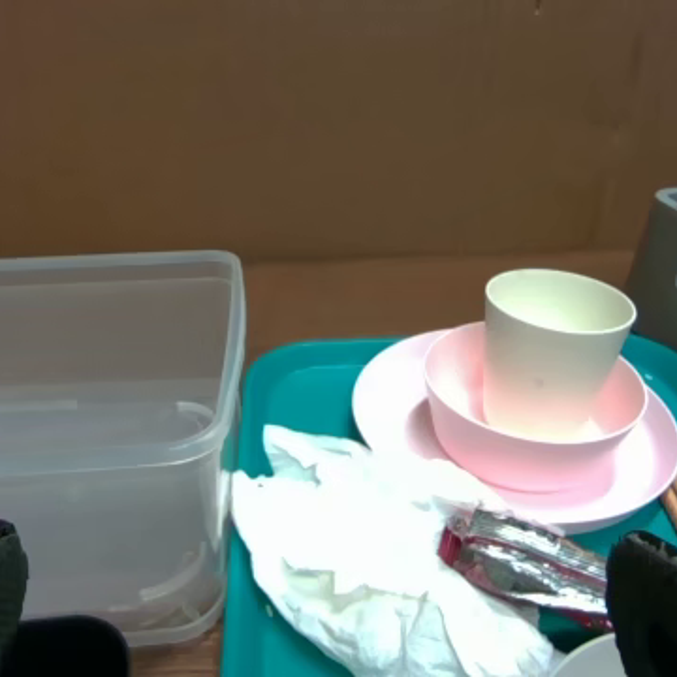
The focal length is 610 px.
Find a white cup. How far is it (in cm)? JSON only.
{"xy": [557, 313], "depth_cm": 34.4}
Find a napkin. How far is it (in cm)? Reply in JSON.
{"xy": [341, 519], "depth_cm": 29.1}
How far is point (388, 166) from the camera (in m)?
0.580
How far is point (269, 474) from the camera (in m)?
0.342
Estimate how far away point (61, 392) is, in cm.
40.9
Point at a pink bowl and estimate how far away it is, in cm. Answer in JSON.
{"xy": [519, 463], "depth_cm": 30.4}
